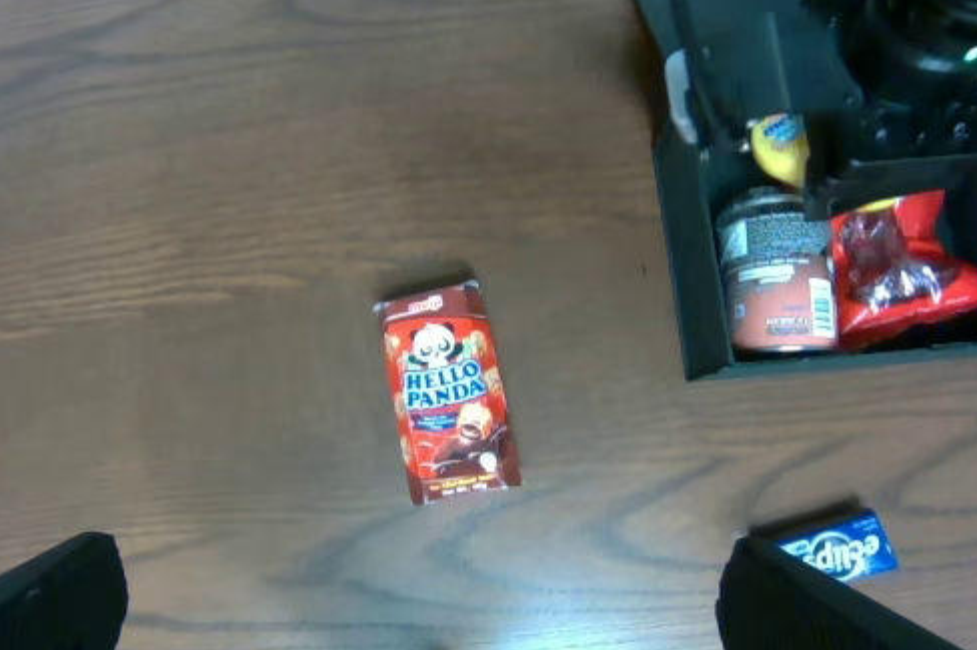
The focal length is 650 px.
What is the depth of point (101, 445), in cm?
51.5
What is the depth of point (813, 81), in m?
0.29
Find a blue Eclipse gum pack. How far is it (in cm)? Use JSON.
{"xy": [847, 551], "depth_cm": 41.7}
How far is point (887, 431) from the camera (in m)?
0.45
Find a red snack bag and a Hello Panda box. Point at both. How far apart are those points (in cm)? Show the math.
Red snack bag: at (905, 287), depth ≈ 41.1 cm
Hello Panda box: at (439, 341), depth ≈ 45.0 cm
Difference in the image plane ≈ 29.9 cm
Depth difference = 45.0 - 41.1 = 3.9 cm
Distance = √(difference in the image plane² + depth difference²) = √(29.9² + 3.9²) = 30.2 cm
